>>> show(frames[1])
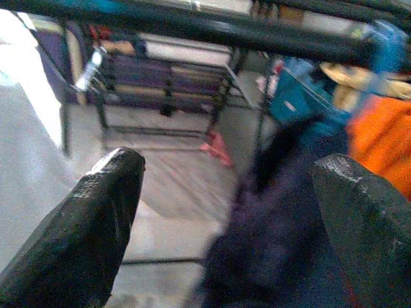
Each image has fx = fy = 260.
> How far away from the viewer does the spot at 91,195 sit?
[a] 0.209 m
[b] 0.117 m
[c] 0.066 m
c
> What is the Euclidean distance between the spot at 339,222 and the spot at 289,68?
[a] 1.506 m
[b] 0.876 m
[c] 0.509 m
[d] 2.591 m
b
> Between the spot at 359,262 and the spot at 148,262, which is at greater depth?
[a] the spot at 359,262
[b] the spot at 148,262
b
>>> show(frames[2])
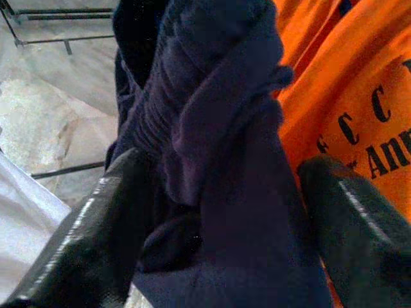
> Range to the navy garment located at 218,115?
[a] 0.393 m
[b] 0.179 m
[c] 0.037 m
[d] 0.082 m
d
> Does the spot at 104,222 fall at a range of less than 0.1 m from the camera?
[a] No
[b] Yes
b
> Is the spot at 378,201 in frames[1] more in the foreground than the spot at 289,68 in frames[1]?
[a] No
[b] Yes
b
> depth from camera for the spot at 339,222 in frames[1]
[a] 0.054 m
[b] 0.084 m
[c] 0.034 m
b
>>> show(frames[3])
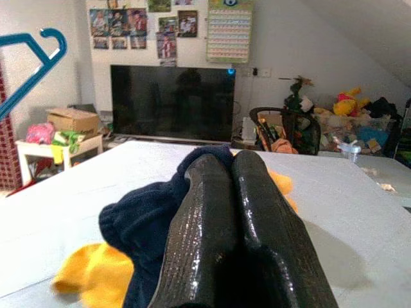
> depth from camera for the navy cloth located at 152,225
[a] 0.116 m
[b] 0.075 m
a
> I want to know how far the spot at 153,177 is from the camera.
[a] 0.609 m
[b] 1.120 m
a
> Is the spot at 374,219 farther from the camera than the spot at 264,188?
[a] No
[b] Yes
b
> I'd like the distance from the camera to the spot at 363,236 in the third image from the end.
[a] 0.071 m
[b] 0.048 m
a
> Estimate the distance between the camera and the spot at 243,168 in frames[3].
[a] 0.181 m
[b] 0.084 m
b
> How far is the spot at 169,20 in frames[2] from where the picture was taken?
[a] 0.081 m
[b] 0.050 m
a
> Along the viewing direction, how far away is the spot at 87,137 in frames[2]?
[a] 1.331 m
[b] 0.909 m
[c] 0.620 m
b
